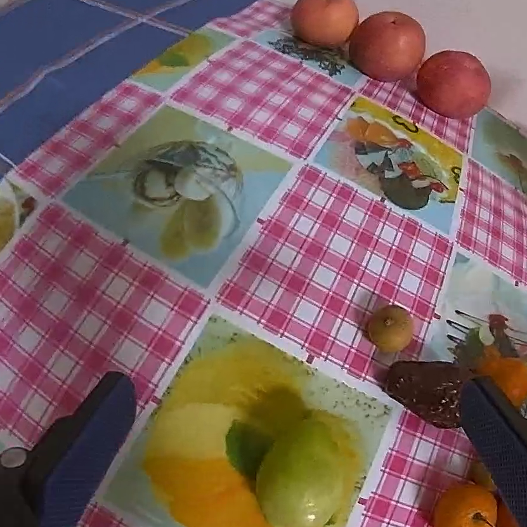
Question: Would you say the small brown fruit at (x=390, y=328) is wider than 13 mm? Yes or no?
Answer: yes

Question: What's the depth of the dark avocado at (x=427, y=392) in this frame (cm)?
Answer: 18.6 cm

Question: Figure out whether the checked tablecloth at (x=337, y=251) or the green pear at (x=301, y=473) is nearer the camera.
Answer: the green pear

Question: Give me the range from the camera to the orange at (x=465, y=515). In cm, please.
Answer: 15.3 cm

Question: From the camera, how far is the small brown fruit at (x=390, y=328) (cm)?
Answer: 20.4 cm

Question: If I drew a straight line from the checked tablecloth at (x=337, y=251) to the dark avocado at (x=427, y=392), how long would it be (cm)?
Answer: 10.3 cm

